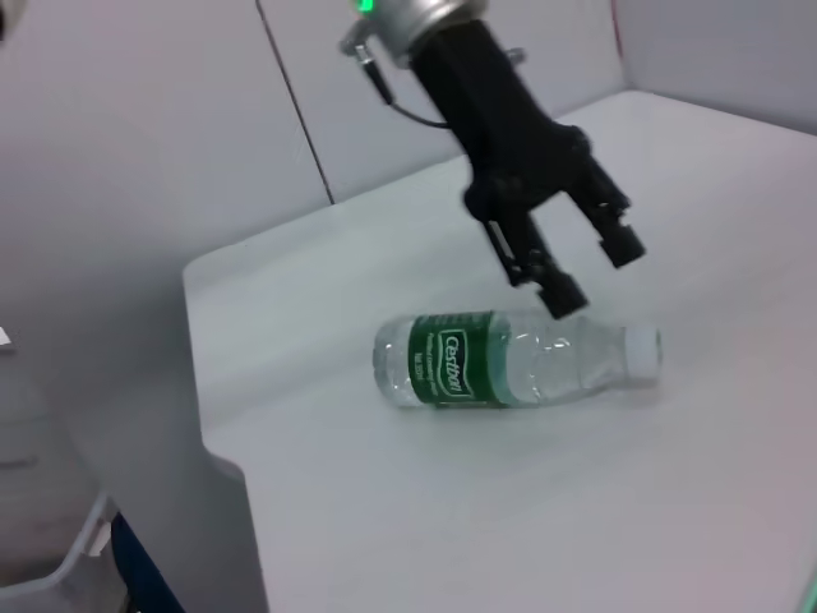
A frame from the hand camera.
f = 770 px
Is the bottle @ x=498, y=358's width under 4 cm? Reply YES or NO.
NO
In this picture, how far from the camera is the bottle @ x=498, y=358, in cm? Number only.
46.3
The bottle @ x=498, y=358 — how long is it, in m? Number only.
0.176
